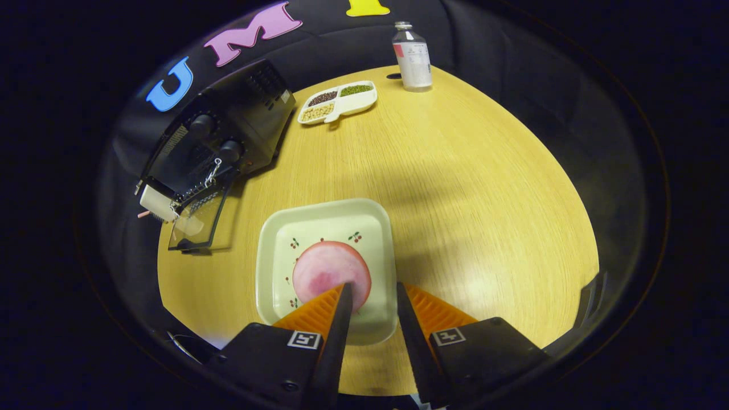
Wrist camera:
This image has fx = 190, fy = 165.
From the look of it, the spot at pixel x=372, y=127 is 247 mm from the camera.
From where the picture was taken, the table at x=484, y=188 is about 167 mm away.
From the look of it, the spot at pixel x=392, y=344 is 132 mm from the camera.
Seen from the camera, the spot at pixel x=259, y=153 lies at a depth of 234 mm.
